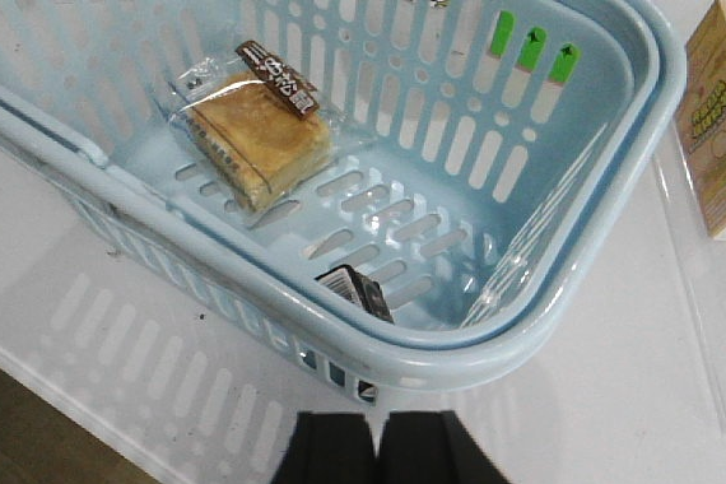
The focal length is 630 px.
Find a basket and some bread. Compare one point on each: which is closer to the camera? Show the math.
Basket: pixel (517, 115), depth ≈ 37.0 cm
Bread: pixel (265, 149), depth ≈ 40.8 cm
Comparison: 37.0 < 40.8
Answer: basket
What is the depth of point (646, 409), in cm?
40.5
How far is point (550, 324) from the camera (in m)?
0.220
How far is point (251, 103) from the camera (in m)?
0.418
